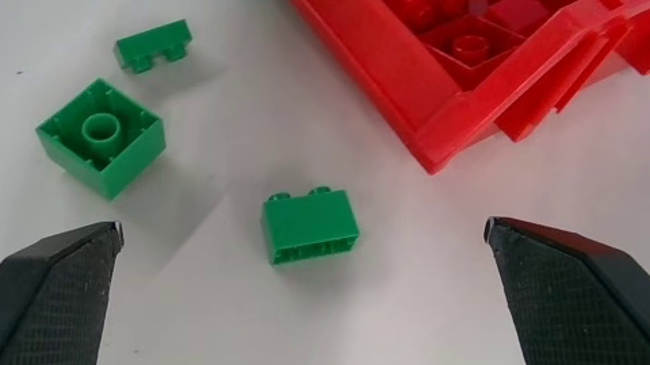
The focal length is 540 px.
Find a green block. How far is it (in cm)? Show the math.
Pixel: (104, 139)
Edge pixels: (70, 103), (139, 172)
Size in pixels = √((139 − 70)² + (172 − 103)²) = 98 px
Actual size ≈ 3.5 cm
Depth = focal length × actual size ÷ size in pixels = 540 × 3.5 ÷ 98 = 19.3 cm
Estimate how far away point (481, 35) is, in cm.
21.5
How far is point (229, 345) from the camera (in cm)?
18.2
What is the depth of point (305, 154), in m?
0.22
